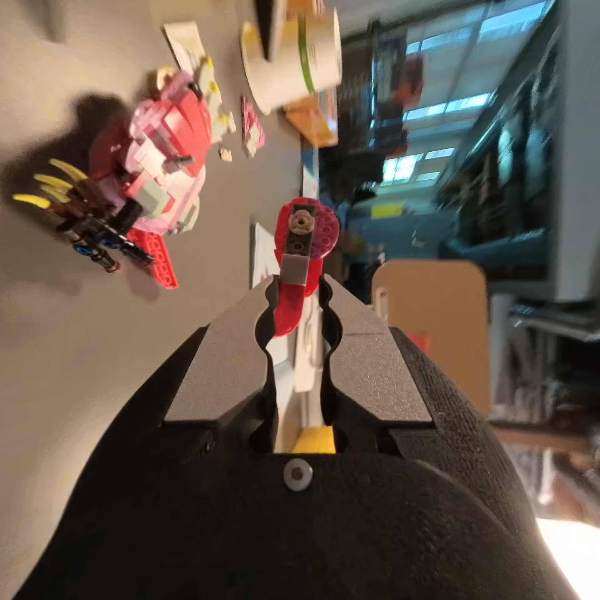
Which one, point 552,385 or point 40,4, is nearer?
point 40,4

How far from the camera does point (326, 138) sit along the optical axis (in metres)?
0.595

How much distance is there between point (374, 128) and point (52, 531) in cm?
503.9

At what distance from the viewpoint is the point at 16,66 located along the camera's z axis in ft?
0.368

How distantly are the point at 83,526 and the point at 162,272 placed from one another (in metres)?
0.151

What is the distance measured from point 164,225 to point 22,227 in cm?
5.7

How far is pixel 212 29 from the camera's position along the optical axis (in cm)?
24.6

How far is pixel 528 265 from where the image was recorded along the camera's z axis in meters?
3.516

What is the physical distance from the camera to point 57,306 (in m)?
0.126

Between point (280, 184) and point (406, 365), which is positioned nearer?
point (406, 365)

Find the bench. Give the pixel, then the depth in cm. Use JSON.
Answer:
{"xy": [39, 324], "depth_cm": 11.9}

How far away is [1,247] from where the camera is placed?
0.107 m

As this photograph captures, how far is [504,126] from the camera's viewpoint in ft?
12.406

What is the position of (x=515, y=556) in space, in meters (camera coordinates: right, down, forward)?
(0.035, 0.042, 0.041)

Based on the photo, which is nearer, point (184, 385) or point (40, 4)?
point (184, 385)

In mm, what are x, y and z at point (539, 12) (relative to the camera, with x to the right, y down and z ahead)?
(2819, -3381, 2962)

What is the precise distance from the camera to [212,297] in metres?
0.243

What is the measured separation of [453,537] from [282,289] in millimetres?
115
